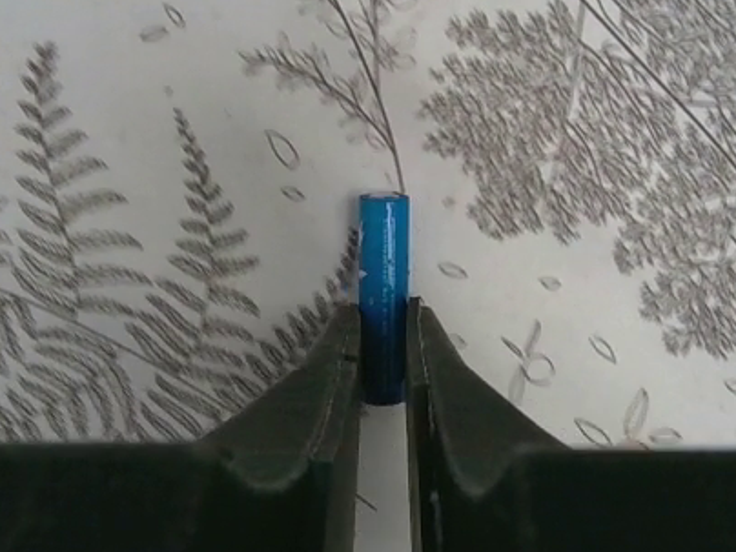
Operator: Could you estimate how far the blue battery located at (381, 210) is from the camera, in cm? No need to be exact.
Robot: around 14 centimeters
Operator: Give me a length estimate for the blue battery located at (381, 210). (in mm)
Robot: around 43 millimeters
